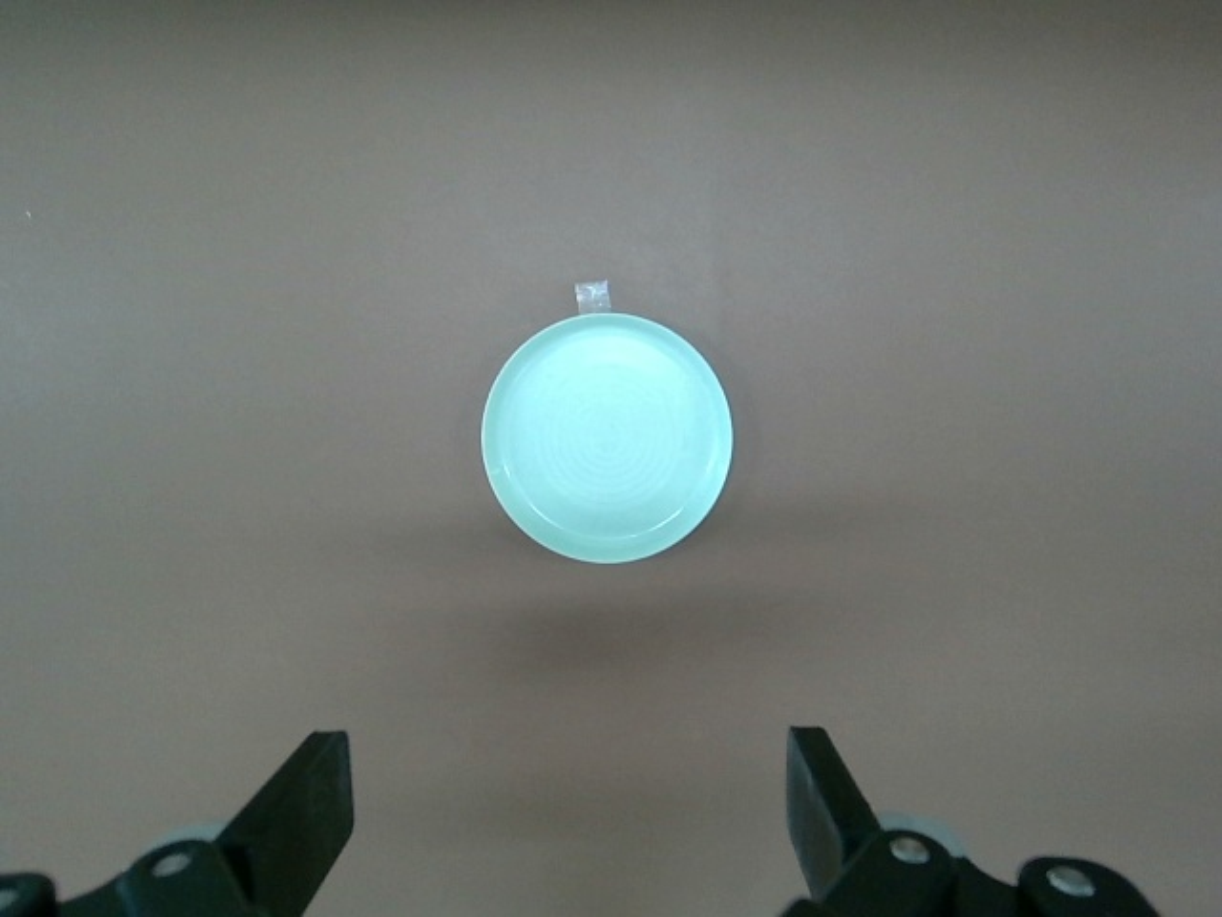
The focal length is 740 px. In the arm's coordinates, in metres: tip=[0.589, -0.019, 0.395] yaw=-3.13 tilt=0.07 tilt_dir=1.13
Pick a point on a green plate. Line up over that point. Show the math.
Green plate: pixel (608, 434)
Where the gripper would land: (619, 470)
Gap right in the image ≈ -0.008 m
Gap up in the image ≈ 0.027 m
Image right, in the arm's axes = (cos(yaw), sin(yaw)) = (cos(-3.13), sin(-3.13)) = (-1.000, -0.012)
Image up, in the arm's axes = (-sin(yaw), cos(yaw)) = (0.012, -1.000)
Move = gap right * image right + gap up * image up = -0.008 * (-1.000, -0.012) + 0.027 * (0.012, -1.000) = (0.008, -0.027) m
New position = tip + move = (0.589, -0.019) + (0.008, -0.027) = (0.597, -0.046) m
Length of the move = sqrt(0.008^2 + (-0.027)^2) = 0.028 m
Lined up to begin with (within 0.02 m)? 0.028 >= 0.02, so no
